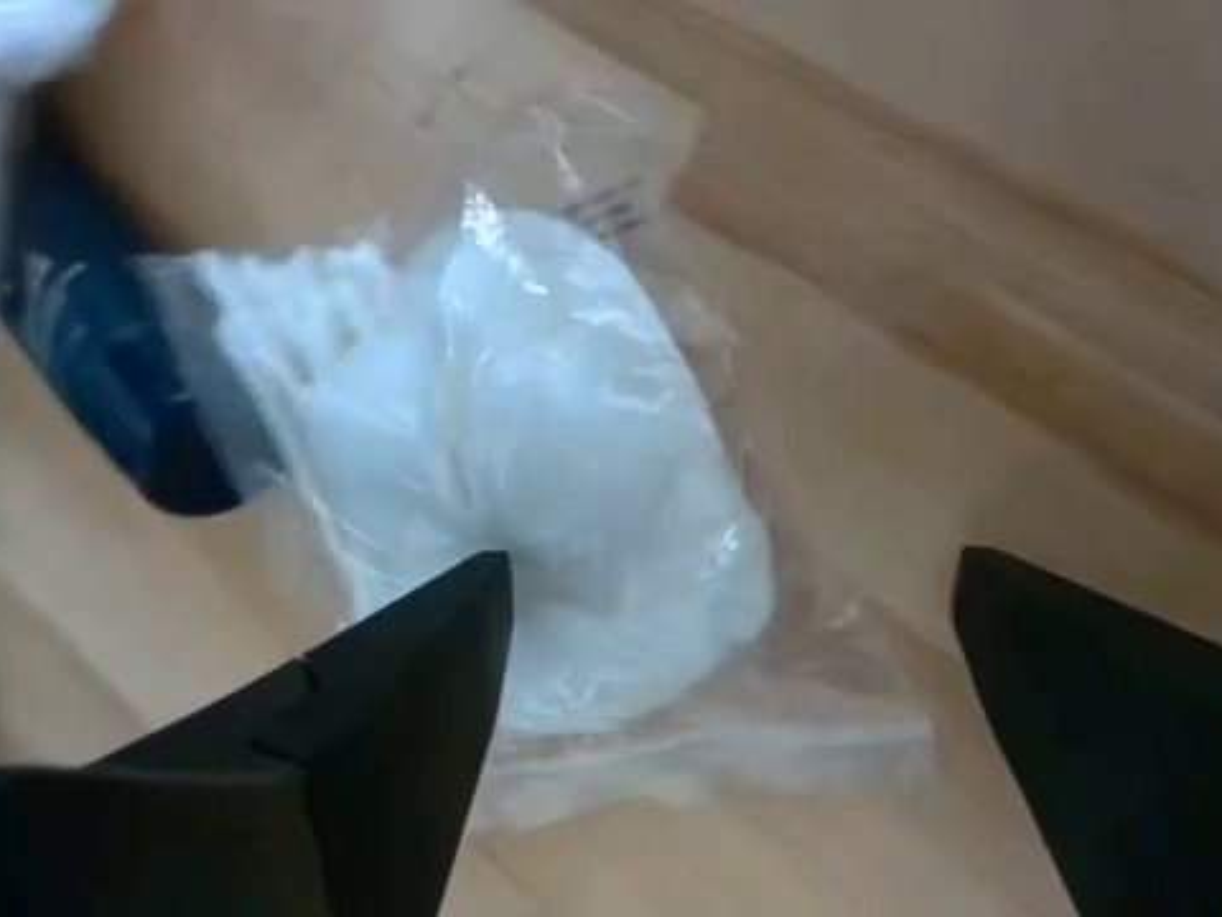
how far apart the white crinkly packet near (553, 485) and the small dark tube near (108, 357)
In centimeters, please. The real-world distance between the white crinkly packet near (553, 485) and the small dark tube near (108, 357) is approximately 8.2 cm.
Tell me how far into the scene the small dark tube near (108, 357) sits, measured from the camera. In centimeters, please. The z-distance from the camera to the small dark tube near (108, 357) is 13.9 cm.
